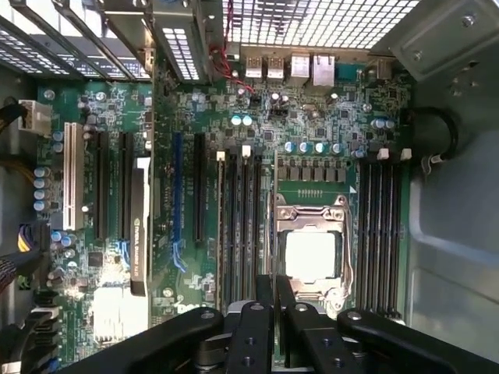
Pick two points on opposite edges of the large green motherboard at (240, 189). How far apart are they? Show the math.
Actual span ~ 29.5 cm
Opposite edges: (53, 224), (403, 160)
Span in the image = sqrt((403 - 53)**2 + (224 - 160)**2) = 356 px
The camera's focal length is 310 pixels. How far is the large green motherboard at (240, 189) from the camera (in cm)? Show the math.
Depth = focal length * actual span / span in the image = 310 * 29.5 / 356 = 25.7 cm
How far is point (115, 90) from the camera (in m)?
0.257
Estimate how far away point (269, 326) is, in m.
0.096
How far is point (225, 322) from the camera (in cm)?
10.5
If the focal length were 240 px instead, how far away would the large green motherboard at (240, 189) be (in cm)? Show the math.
Depth = focal length * actual span / span in the image = 240 * 29.5 / 356 = 19.9 cm
